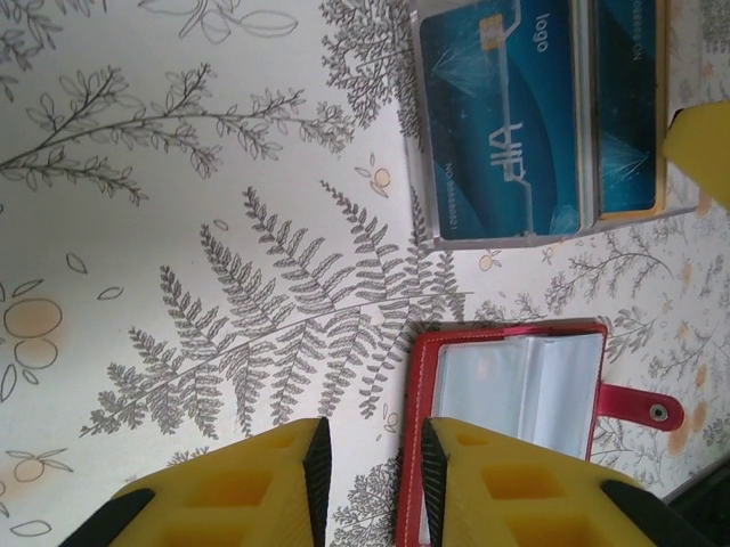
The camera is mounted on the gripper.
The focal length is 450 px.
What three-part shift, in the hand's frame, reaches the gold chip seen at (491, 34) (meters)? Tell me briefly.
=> Roughly 0.042 m right, 0.080 m up and 0.111 m forward.
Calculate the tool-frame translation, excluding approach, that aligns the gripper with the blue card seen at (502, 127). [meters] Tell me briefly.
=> Move 0.047 m right and 0.049 m up.
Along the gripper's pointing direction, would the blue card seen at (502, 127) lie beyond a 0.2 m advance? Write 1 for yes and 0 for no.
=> 0
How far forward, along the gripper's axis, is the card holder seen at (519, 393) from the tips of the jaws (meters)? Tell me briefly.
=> It's 0.110 m.
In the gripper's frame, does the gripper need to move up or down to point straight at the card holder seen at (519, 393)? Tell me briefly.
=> Move the gripper down.
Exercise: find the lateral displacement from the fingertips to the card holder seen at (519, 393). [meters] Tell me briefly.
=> It comes to 0.076 m right.
